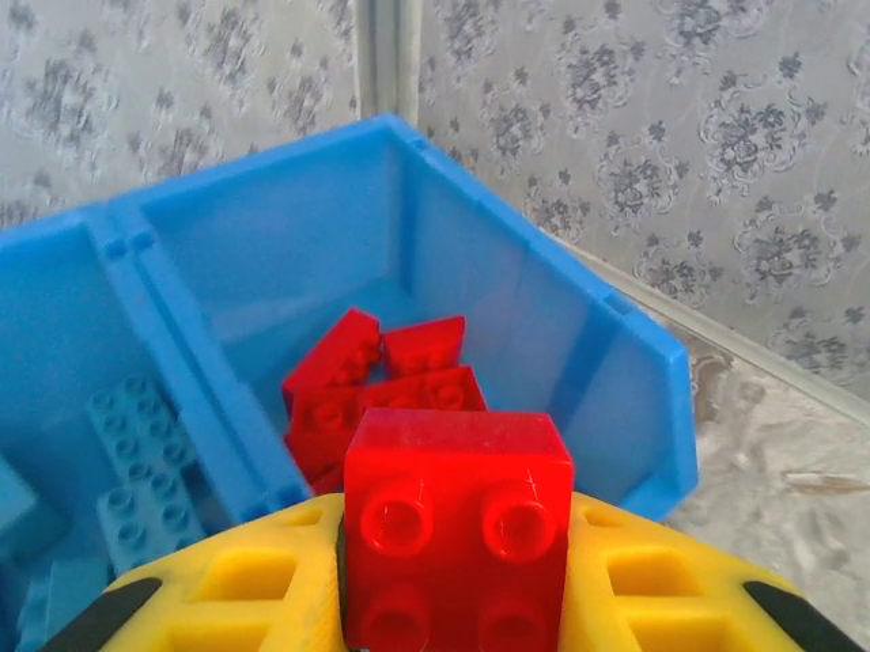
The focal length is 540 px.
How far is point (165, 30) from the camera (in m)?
0.331
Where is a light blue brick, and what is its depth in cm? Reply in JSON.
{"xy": [150, 522], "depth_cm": 21.2}
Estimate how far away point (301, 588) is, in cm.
6.2
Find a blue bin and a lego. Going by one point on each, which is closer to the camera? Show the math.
Blue bin: pixel (200, 281), depth ≈ 27.6 cm
Lego: pixel (457, 496), depth ≈ 7.3 cm
Comparison: 7.3 < 27.6
Answer: lego
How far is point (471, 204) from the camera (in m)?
0.259
